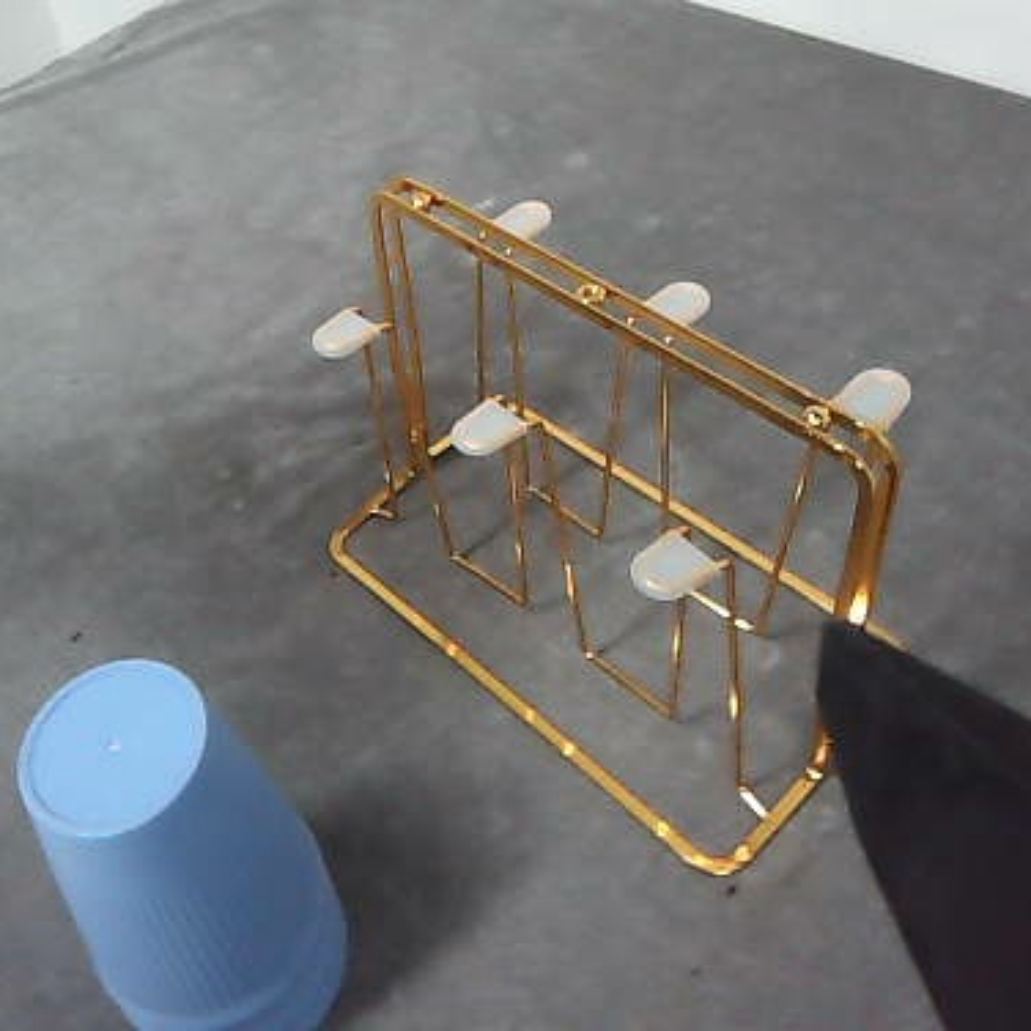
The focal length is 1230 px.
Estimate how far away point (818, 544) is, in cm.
54.6
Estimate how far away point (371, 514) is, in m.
0.597
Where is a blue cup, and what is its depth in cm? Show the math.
Location: (190, 873)
Opposite edges: (68, 909), (291, 809)
Size in pixels = √((291 - 68)² + (909 - 809)²) = 244 px
Actual size ≈ 7.4 cm
Depth = focal length × actual size / size in pixels = 1230 × 7.4 / 244 = 37.3 cm
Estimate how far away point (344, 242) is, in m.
0.760
